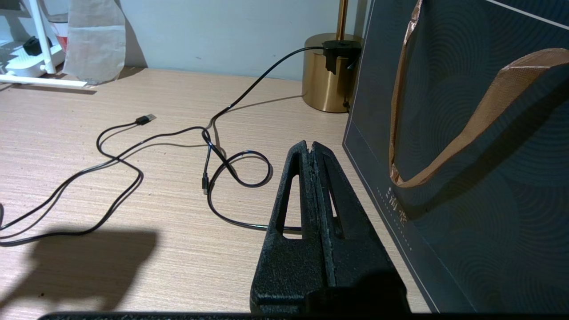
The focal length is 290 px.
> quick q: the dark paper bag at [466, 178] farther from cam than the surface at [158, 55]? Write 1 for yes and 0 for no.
0
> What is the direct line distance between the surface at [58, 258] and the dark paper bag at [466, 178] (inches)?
They're about 16.4 inches apart.
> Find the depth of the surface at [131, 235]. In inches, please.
13.3 inches.
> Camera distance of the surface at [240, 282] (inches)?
11.8 inches, roughly.
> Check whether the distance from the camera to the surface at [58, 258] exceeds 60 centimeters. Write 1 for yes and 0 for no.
0
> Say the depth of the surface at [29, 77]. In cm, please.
The depth is 57.9 centimeters.
